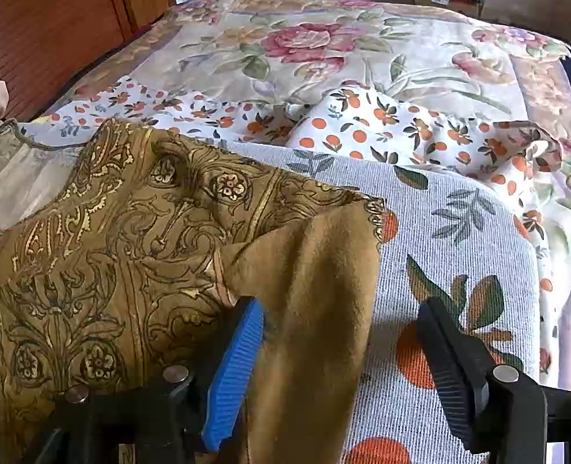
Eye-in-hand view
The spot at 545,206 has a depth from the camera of 406 millimeters.
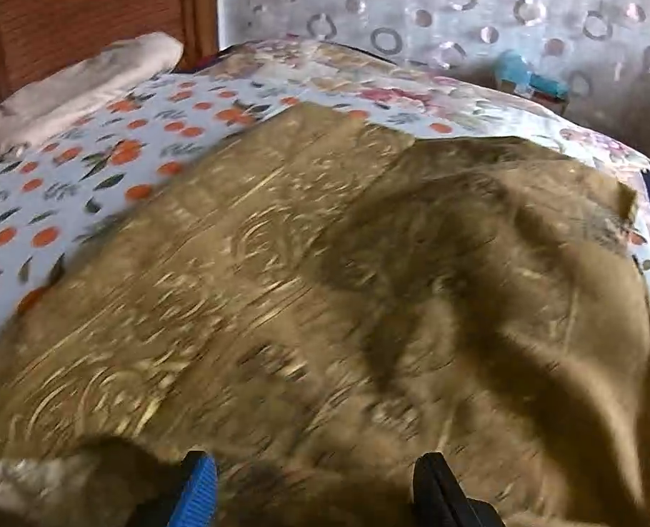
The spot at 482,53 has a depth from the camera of 1802 millimeters.
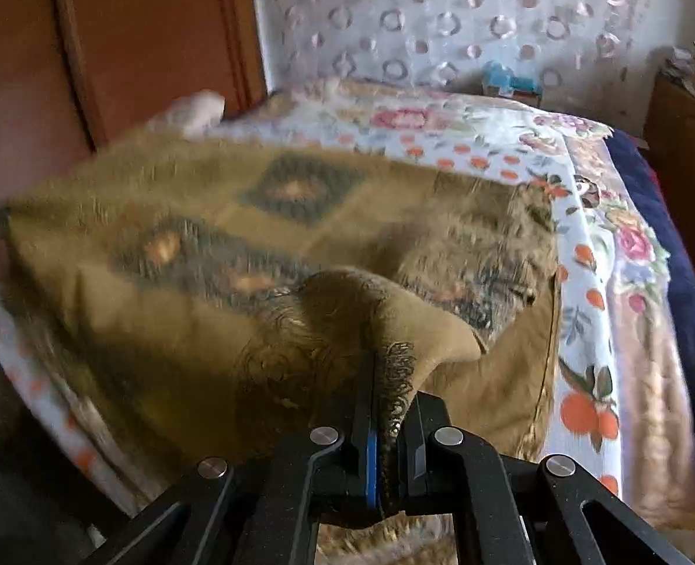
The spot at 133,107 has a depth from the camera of 900 millimeters.
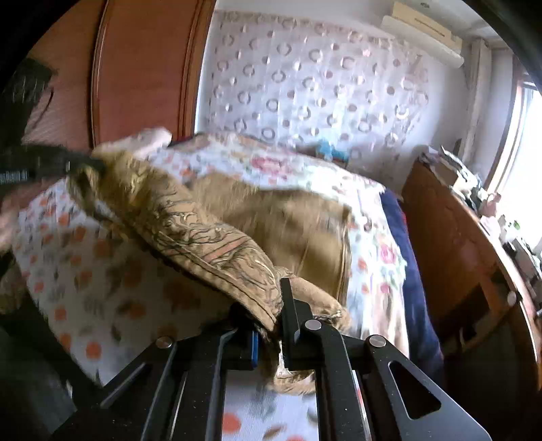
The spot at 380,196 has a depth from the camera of 1257 millimeters.
